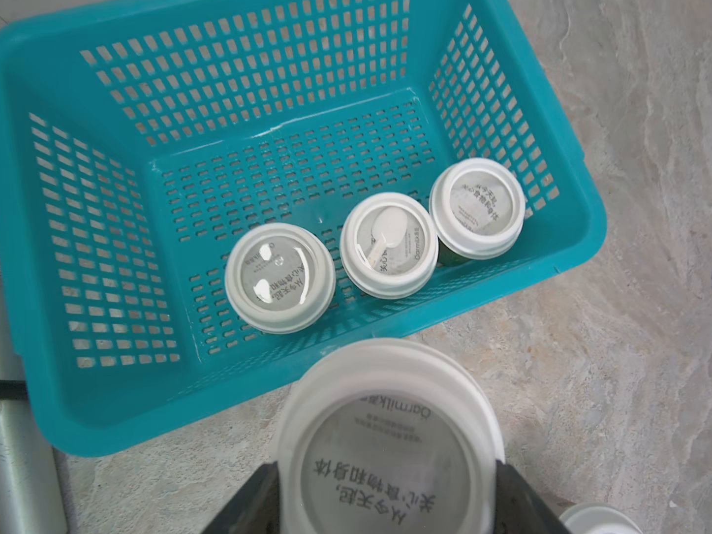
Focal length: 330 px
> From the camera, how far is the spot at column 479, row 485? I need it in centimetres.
7.8 cm
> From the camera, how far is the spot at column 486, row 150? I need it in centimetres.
27.4 cm
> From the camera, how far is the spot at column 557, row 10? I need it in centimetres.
36.9 cm
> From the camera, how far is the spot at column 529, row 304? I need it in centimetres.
28.8 cm
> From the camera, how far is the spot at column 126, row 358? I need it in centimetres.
23.0 cm
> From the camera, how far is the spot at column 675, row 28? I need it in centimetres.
36.5 cm
